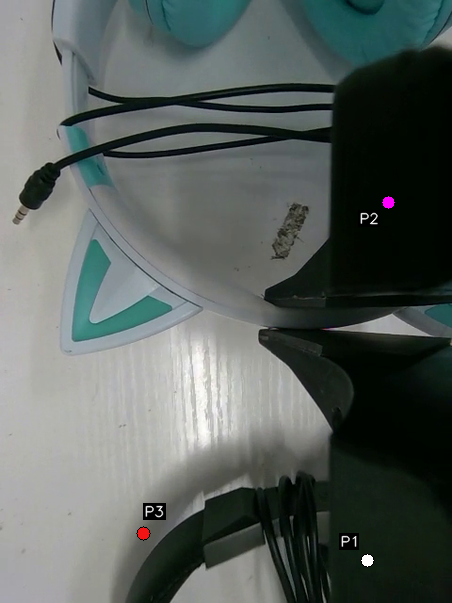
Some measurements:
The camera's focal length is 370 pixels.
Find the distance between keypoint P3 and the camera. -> 176 mm
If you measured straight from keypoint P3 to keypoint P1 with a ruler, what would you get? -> 176 mm
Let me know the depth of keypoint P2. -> 32 mm
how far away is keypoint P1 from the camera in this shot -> 33 mm
